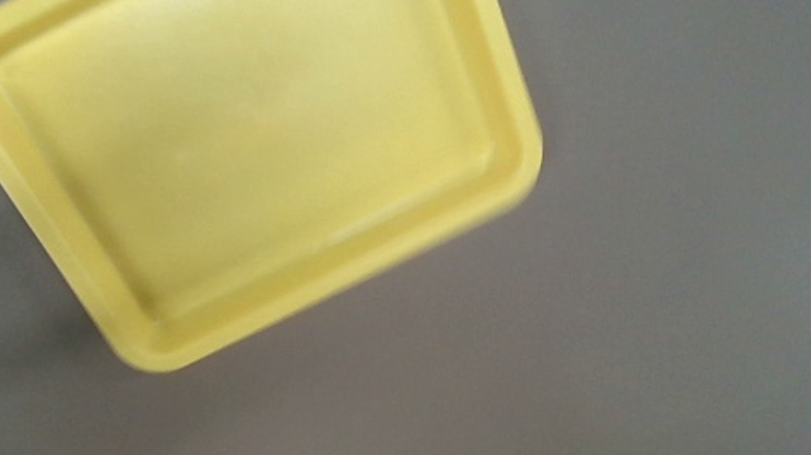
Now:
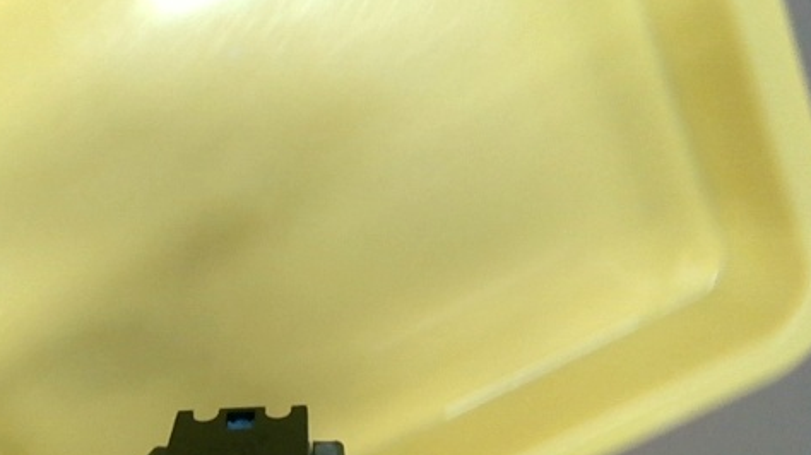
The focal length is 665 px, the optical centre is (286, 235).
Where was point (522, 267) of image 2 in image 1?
[390, 147]
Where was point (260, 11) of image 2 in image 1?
[259, 11]
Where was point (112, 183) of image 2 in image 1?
[179, 98]
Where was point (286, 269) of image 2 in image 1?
[268, 146]
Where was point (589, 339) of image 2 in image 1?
[425, 187]
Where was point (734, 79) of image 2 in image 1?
[486, 52]
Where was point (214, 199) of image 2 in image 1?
[232, 107]
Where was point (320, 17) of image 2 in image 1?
[288, 15]
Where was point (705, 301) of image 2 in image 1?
[483, 167]
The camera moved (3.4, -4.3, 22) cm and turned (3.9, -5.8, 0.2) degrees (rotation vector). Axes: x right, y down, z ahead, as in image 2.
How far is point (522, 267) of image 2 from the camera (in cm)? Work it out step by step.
In image 1: (390, 147)
Lens distortion: small
With the camera's turn undone = (390, 147) rotated by (-3.9, 5.8, -0.2) degrees = (459, 191)
Shift in y = 191 - 267 = -76 px
Pixels from centre = 191 - 235 = -44 px
Depth = (focal length * move down - pixels from centre * move ahead) / shift = (665 * (-4.3) - (-44) * 22) / (-76) = (-2859.5 - (-968)) / (-76) = -1891.5 / (-76) = 24.9 cm
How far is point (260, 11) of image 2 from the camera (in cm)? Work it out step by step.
In image 1: (259, 11)
Lens distortion: small
With the camera's turn undone = (259, 11) rotated by (-3.9, 5.8, -0.2) degrees = (326, 60)
Shift in x = 326 - 260 = 66 px
Pixels from centre = 326 - 286 = 40 px
Depth = (focal length * move right - pixels from centre * move ahead) / shift = (665 * 3.4 - 40 * 22) / 66 = (2261 - 880) / 66 = 1381 / 66 = 20.9 cm
